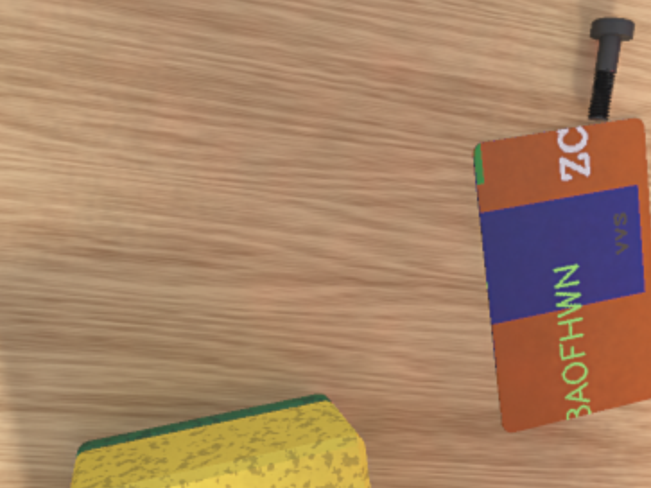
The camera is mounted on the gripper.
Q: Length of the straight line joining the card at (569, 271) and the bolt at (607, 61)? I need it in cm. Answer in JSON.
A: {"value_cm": 5.9}
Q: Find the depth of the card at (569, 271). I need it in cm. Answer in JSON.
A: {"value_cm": 22.5}
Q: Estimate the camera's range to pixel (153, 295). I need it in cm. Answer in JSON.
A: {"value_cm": 19.7}
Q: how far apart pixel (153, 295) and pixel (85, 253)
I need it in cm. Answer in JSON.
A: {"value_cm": 2.0}
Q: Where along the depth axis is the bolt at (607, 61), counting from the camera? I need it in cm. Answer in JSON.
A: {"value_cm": 21.2}
